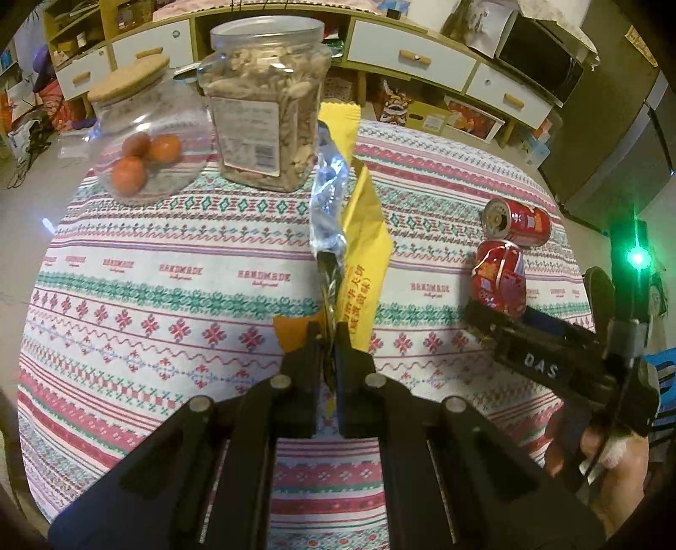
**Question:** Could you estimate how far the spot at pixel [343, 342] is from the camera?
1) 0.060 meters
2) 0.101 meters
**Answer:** 2

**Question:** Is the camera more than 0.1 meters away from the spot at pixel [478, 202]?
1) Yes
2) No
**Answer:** 1

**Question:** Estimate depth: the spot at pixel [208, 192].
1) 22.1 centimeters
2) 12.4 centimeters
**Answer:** 1

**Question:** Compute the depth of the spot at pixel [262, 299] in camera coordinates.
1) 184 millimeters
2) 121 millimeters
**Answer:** 1

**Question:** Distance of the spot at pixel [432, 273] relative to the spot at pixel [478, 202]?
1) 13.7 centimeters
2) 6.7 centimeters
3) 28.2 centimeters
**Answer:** 1

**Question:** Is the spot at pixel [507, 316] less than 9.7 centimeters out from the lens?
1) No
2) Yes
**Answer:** 1

